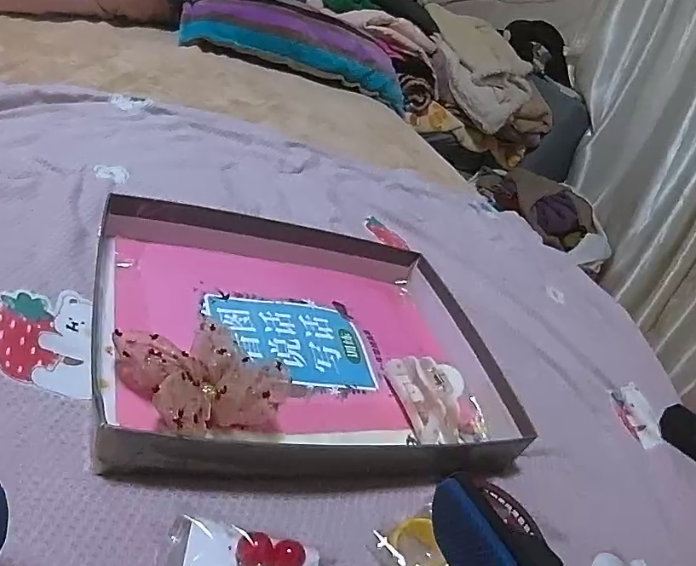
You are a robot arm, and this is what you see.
Does pixel (280, 470) or pixel (429, 47) sit farther from the camera?
pixel (429, 47)
how far pixel (166, 491) from pixel (280, 470)
Write numbers in words.
six centimetres
Distance of pixel (313, 96) relative to pixel (569, 300)? Write numbers in words.
sixty-seven centimetres
Which is closer to the camera if you compare pixel (569, 300) and pixel (212, 272)?
pixel (212, 272)
closest to cam between pixel (166, 491) and pixel (11, 126)?
pixel (166, 491)
So how far away from us is pixel (313, 96) in this picture? Write numbers in words.
one hundred eight centimetres
Estimate the distance that separates pixel (212, 272) and pixel (11, 126). Write numbers in words.
twenty-eight centimetres
